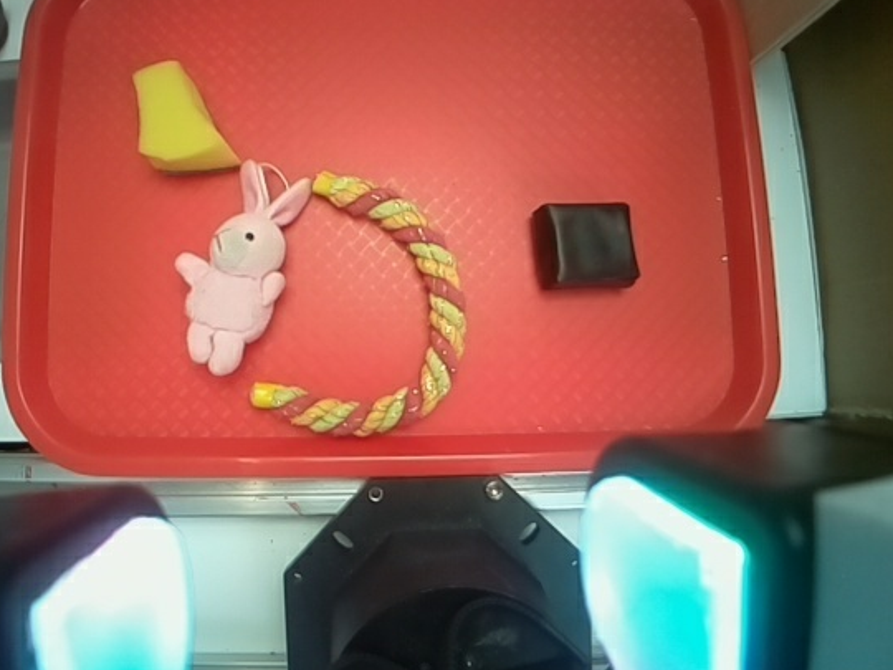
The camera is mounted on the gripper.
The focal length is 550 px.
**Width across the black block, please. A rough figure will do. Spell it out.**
Forty-nine millimetres.

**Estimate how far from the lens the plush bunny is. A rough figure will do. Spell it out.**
Two hundred fifty-nine millimetres.

